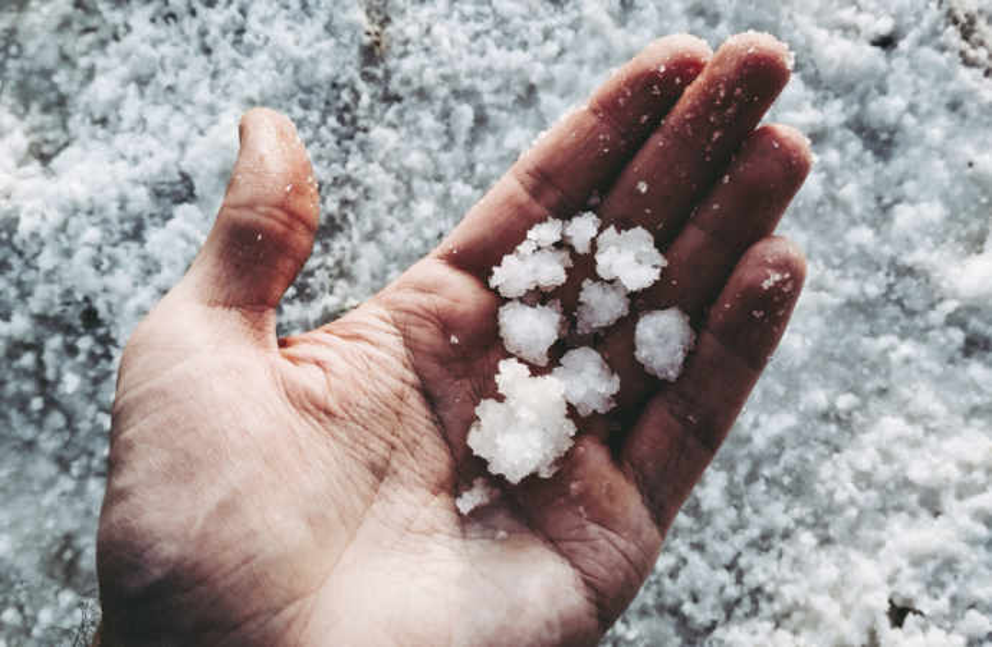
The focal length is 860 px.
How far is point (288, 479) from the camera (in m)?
0.179
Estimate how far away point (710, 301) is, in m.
0.195
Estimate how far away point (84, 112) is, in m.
0.248
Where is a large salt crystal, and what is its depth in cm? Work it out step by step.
Position in the image: (522, 424)
Opposite edges: (511, 482), (526, 367)
Span in pixels = sqrt((526 - 511)**2 + (482 - 367)**2) = 116 px
True span ~ 2.6 cm
Distance from the camera = focal length * true span / span in pixels = 860 * 2.6 / 116 = 19.3 cm
